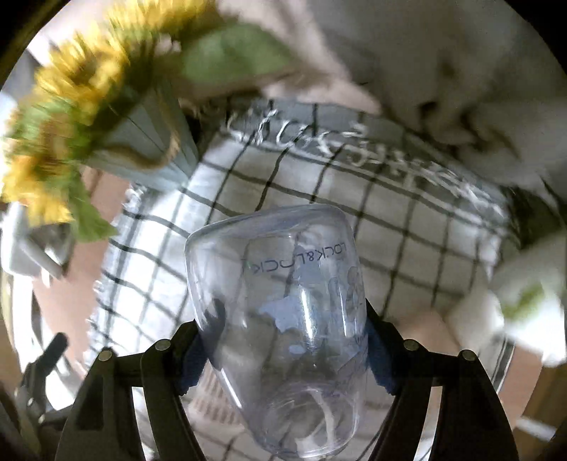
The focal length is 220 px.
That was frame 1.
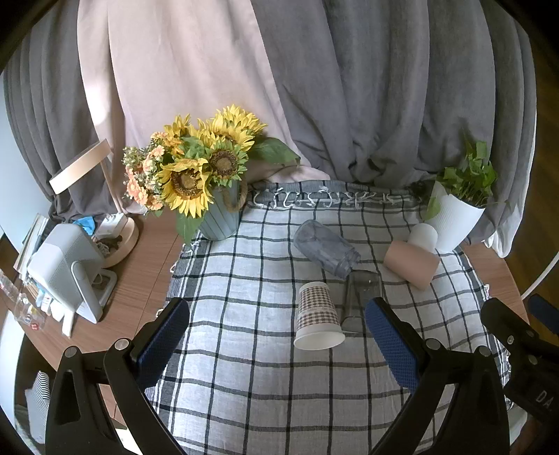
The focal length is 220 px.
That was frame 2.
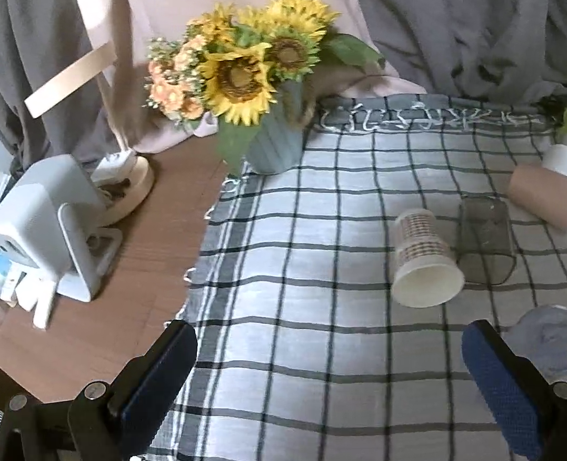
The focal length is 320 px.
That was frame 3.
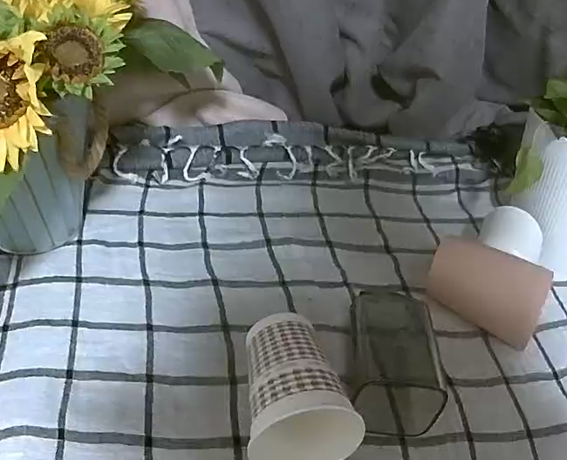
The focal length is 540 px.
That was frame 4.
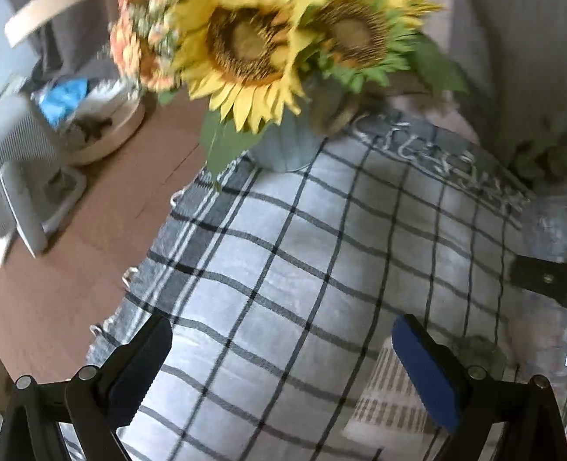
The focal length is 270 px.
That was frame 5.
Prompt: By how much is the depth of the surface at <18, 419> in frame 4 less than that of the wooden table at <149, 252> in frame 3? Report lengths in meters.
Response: 0.157

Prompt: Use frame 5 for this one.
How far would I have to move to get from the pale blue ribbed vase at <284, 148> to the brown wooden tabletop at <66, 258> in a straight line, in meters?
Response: 0.318

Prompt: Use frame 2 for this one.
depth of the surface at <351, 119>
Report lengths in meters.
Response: 0.404

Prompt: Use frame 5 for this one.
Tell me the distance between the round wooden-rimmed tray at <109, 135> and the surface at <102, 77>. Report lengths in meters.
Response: 0.309

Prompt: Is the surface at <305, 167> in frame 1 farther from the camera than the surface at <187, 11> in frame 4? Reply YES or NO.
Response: NO

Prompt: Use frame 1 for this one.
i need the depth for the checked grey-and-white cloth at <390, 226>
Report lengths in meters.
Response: 0.239

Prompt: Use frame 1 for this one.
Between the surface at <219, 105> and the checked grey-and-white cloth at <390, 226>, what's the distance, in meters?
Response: 0.286

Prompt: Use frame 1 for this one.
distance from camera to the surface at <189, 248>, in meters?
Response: 0.085

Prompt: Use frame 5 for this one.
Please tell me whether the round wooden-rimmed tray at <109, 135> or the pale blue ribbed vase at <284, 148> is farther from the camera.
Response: round wooden-rimmed tray

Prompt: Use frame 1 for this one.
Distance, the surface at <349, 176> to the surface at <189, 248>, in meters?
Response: 0.224

